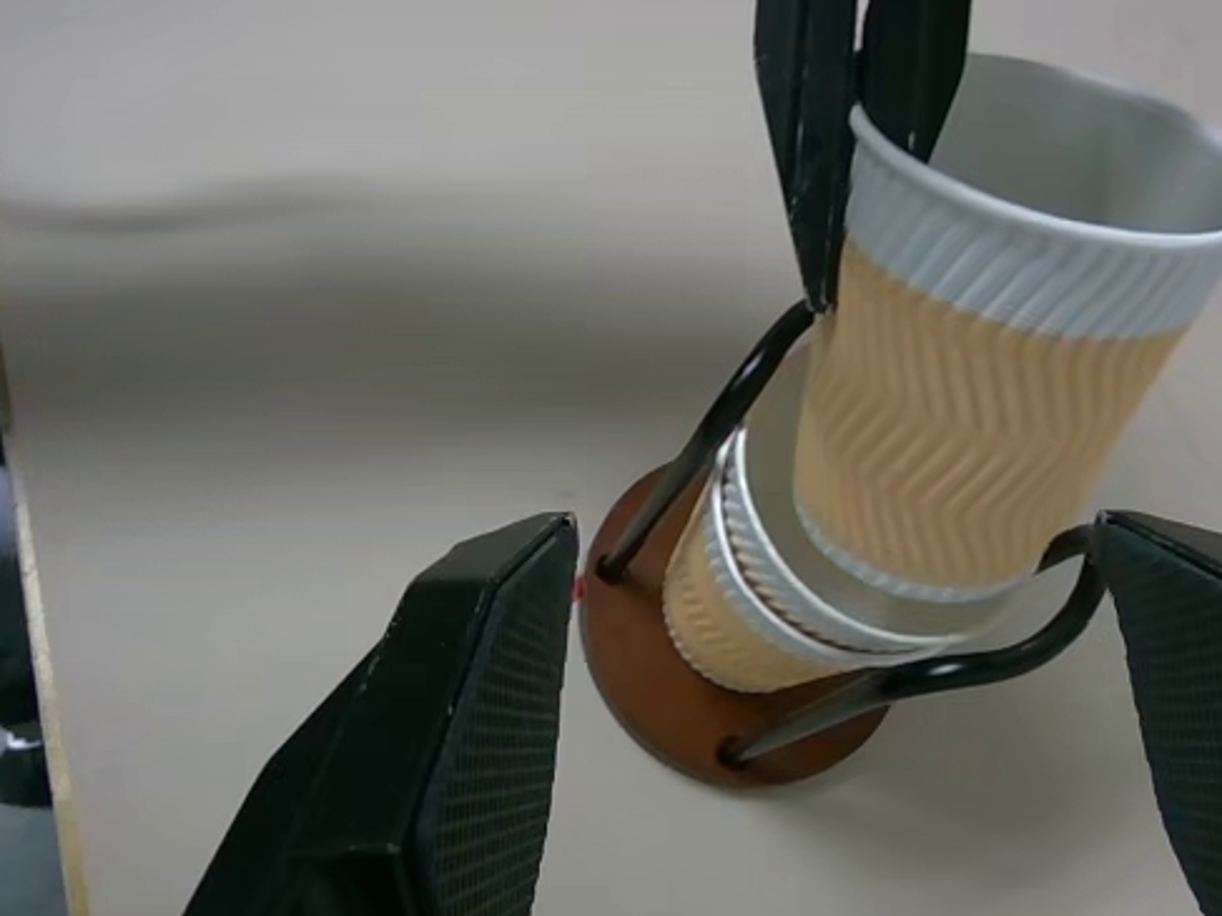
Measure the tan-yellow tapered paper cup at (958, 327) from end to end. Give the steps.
Physical span: about 10.2 cm
Edges: (819, 547), (1111, 87)
Apparent span = sqrt((1111 - 819)^2 + (547 - 87)^2) = 545 px
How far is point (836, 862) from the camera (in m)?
0.30
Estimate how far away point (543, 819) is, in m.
0.09
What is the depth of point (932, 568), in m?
0.19
